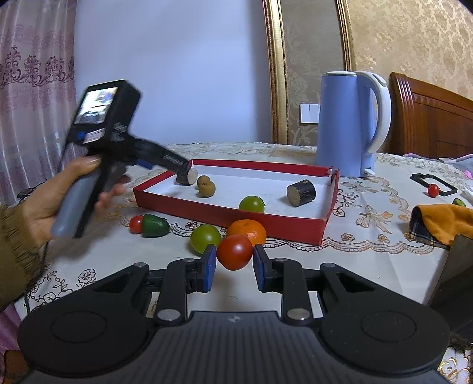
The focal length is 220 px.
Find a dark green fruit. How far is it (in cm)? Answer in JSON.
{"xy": [155, 226], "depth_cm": 27.1}
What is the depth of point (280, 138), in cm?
96.7
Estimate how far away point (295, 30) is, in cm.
76.9
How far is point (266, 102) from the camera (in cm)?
100.8
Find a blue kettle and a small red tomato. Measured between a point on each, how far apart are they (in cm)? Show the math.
Blue kettle: pixel (345, 123), depth ≈ 40.1 cm
Small red tomato: pixel (135, 224), depth ≈ 28.7 cm
Gap across the image ≈ 41.5 cm
Depth gap = 40.1 - 28.7 = 11.4 cm
Distance = √(gap across the image² + depth gap²) = √(41.5² + 11.4²) = 43.0 cm
